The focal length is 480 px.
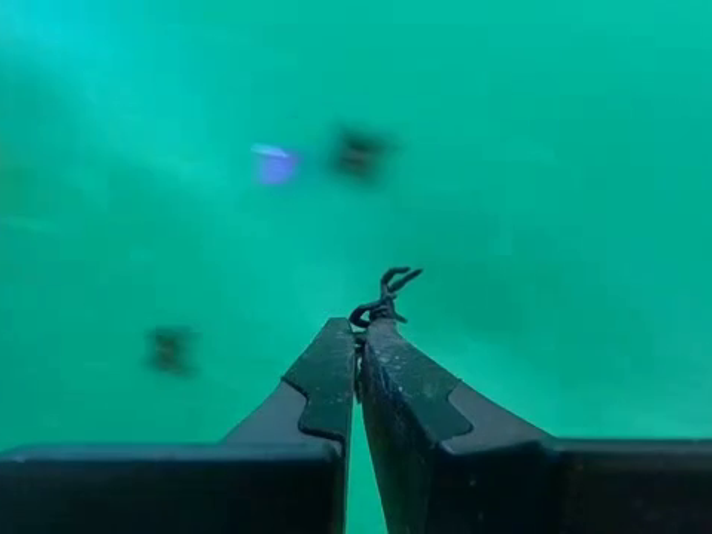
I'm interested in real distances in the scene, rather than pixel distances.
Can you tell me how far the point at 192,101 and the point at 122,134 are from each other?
0.159 ft

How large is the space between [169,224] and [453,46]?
0.544ft

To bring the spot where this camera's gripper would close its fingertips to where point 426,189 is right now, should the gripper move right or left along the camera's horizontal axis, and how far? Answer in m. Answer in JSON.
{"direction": "right", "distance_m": 0.029}

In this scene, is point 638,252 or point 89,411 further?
point 89,411

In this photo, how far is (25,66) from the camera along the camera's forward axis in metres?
0.28

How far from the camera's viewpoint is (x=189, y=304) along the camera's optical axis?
252 mm

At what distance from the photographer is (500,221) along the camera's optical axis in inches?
8.25

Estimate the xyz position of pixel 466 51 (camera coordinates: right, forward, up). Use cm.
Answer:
(4.7, 21.3, 9.4)

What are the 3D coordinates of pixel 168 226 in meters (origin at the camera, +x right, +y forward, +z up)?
(-0.102, 0.255, 0.022)

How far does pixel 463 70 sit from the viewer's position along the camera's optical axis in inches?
8.40

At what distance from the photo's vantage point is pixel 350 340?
9.4 centimetres

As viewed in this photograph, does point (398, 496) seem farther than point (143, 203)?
No

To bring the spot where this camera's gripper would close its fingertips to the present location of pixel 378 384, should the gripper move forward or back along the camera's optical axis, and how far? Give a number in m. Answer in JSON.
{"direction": "back", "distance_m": 0.025}

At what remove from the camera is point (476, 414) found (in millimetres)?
66

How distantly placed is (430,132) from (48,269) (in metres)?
0.24

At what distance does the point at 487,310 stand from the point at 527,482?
176mm

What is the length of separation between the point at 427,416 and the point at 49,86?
317mm

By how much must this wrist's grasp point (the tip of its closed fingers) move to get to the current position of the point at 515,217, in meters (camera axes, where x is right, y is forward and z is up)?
(0.064, 0.098, 0.039)

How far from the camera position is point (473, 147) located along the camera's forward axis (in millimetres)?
212

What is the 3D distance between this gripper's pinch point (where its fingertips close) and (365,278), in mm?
117

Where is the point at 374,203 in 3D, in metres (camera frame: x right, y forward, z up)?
(0.008, 0.224, 0.029)

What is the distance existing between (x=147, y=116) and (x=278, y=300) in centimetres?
12.8

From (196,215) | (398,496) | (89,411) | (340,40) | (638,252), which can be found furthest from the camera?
(89,411)

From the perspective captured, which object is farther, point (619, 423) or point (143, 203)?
point (143, 203)

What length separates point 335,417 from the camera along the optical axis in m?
0.07

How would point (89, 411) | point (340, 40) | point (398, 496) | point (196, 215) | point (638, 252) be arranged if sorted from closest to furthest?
point (398, 496), point (638, 252), point (340, 40), point (196, 215), point (89, 411)

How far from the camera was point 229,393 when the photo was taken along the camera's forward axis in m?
0.25
